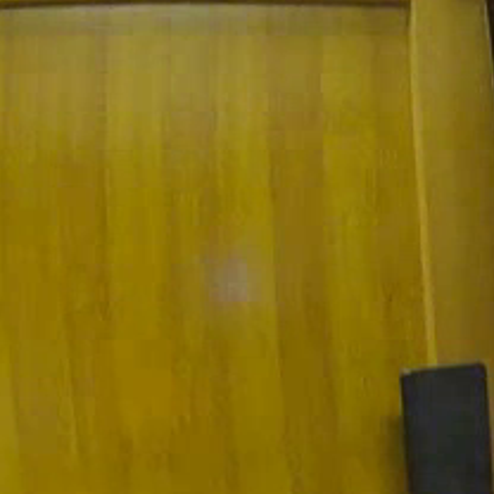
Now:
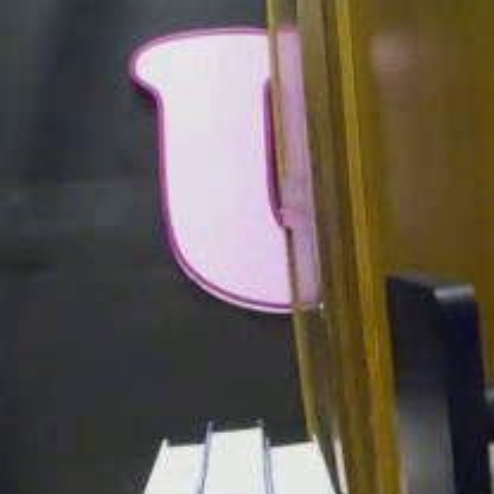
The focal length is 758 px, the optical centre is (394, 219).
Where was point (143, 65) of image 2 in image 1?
out of view
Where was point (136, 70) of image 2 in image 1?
out of view
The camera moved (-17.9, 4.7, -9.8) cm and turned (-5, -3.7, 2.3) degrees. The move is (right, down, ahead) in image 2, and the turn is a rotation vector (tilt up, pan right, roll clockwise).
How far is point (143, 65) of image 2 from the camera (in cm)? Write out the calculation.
In image 1: out of view, so can't triangulate
Depth by eye ≈ 65.1 cm
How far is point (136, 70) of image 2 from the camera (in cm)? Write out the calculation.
In image 1: out of view, so can't triangulate
Depth by eye ≈ 65.4 cm
